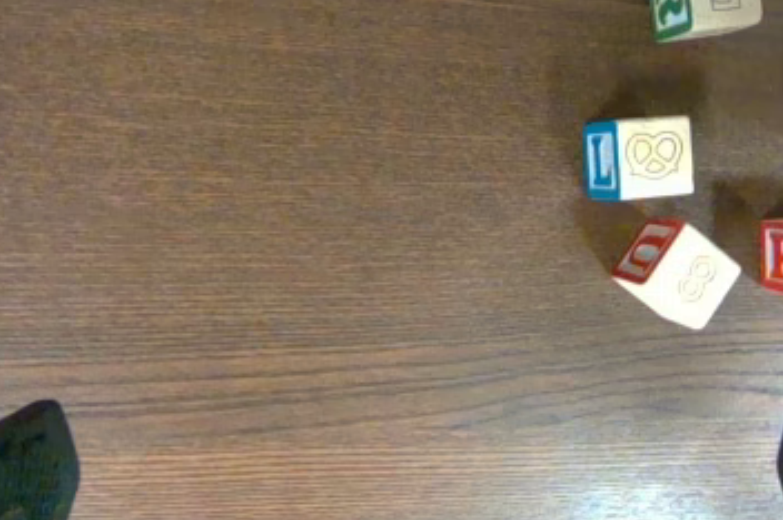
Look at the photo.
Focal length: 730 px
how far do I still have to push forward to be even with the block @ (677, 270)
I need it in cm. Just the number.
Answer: 16.1
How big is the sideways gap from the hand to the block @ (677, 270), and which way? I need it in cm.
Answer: right: 9.3
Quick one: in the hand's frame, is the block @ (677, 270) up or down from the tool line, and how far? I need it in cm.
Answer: down: 7.8
